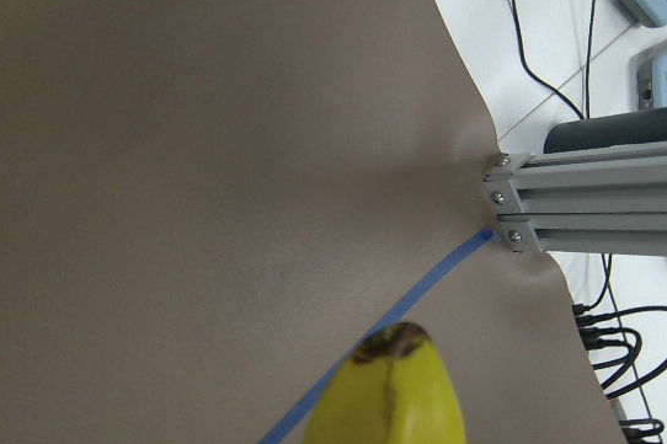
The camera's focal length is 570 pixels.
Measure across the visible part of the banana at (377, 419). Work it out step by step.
Physical size ≈ 3.7 cm
Edge pixels: (310, 419), (462, 419)
Size in pixels = 462 - 310 = 152 px
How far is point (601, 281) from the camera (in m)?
0.618
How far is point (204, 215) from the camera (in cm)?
29.6
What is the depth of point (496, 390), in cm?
40.1
